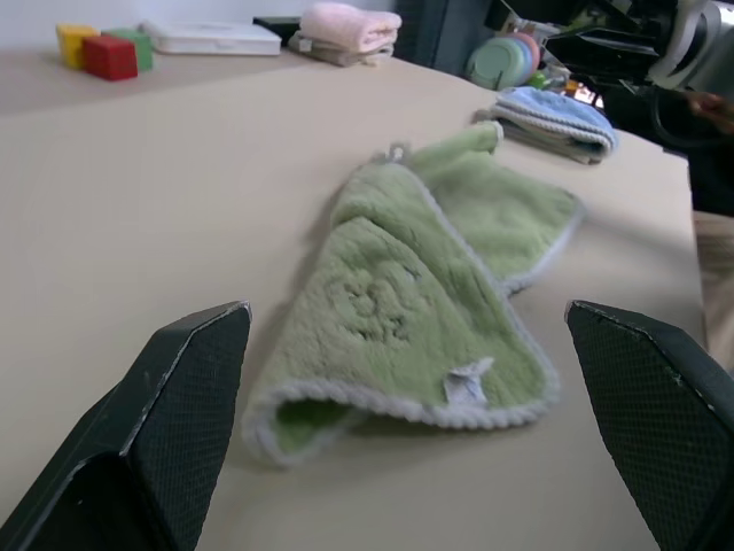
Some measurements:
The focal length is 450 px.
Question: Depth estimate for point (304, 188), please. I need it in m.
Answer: 0.337 m.

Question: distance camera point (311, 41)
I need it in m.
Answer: 0.714 m.

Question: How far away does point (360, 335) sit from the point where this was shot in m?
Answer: 0.199 m.

